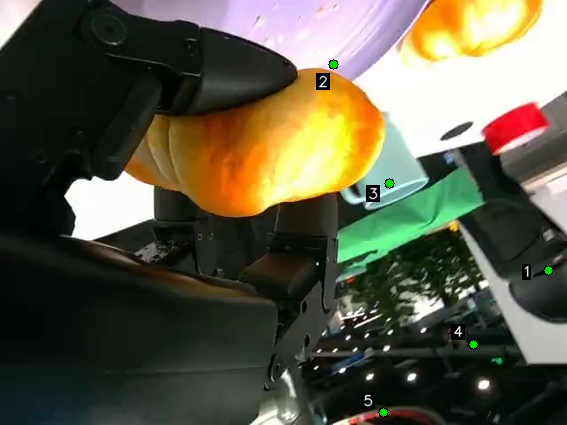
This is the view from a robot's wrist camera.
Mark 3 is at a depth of 0.39 m.
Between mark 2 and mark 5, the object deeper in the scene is mark 5.
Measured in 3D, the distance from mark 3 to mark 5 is 5.43 m.
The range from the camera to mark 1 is 1.21 m.
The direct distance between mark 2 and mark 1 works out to 1.33 m.
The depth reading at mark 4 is 4.50 m.
